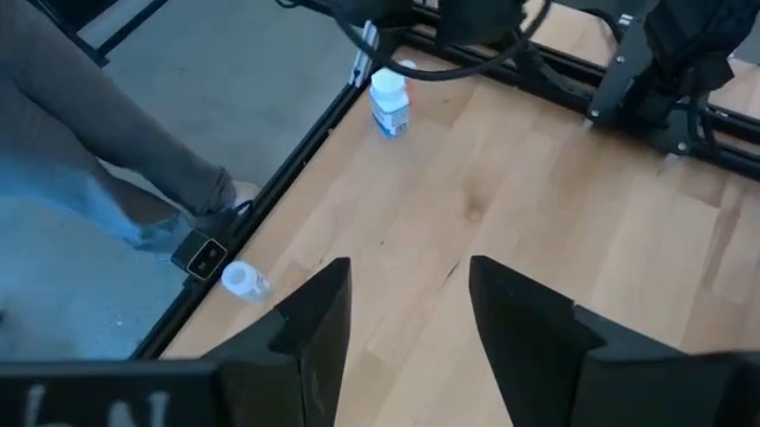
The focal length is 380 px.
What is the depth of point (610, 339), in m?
0.061
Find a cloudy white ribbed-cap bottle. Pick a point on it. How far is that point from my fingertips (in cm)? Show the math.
Where the fingertips would meet: pixel (417, 275), depth ~ 10.9 cm
Cloudy white ribbed-cap bottle: pixel (244, 280), depth ~ 39.6 cm
Ahead = object depth - fingertip depth = 39.6 - 10.9 = 28.7 cm
Right of the fingertips ~ -15.2 cm
Down from the fingertips ~ 5.4 cm
Total distance = sqrt(ahead**2 + right**2 + down**2) = sqrt(28.7**2 + (-15.2)**2 + 5.4**2) = 32.9 cm
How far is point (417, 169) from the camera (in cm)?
50.6
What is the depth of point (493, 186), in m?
0.486
